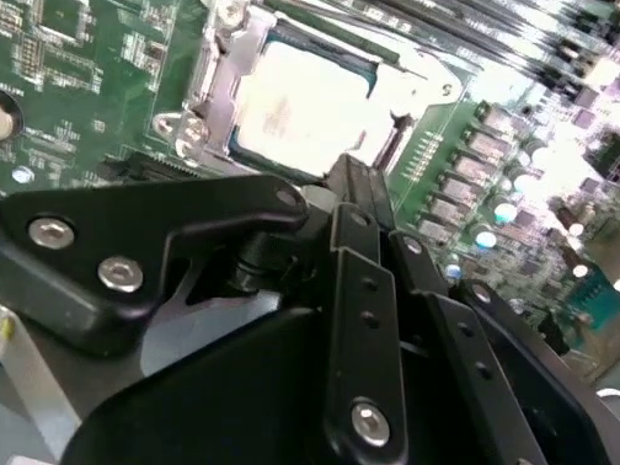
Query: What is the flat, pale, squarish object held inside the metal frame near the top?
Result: A CPU
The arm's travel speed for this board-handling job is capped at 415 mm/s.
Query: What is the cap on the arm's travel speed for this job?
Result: The arm's travel speed is capped at 415 mm/s.
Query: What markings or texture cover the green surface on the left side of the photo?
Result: It is covered with small pale printed markings and tiny electronic parts.
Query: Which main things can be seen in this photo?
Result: A black robotic gripper, a green circuit board and a CPU in its socket
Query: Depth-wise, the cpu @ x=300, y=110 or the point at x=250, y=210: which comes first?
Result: point at x=250, y=210
